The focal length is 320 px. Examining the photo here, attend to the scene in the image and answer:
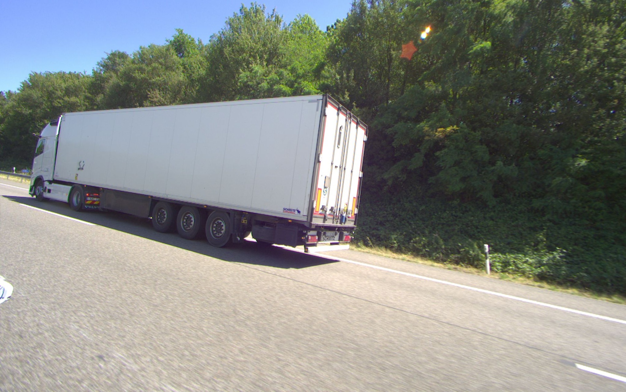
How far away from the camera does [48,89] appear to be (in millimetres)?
43042

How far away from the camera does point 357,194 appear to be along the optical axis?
7668mm

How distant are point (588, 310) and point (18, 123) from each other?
61607mm

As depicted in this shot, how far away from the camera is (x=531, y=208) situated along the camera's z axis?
14.7m

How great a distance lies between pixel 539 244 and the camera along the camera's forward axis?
13.3 meters

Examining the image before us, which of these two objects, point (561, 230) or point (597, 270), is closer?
point (597, 270)

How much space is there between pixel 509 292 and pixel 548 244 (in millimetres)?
6317

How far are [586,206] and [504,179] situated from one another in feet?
10.6

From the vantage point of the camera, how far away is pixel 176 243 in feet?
29.1

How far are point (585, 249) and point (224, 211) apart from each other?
13476 millimetres

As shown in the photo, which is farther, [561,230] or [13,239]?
[561,230]

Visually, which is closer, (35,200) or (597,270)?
(597,270)

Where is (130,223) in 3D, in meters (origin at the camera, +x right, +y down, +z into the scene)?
(-6.85, 0.67, 11.97)

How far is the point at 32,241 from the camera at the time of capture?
22.5 feet

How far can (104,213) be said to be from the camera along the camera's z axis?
12604 mm

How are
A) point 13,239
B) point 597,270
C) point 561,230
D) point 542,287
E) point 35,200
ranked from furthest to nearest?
point 35,200
point 561,230
point 597,270
point 542,287
point 13,239

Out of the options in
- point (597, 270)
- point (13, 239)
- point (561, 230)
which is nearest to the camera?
point (13, 239)

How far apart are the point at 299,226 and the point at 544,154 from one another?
12.5 metres

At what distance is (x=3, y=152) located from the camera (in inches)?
1946

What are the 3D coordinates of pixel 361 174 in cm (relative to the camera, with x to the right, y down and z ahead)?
(114, -70, 782)

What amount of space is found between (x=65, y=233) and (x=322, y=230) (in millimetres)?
6529

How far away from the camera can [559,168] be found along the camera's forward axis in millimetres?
13952

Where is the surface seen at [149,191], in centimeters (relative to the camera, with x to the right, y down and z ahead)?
(-548, -41, 1067)
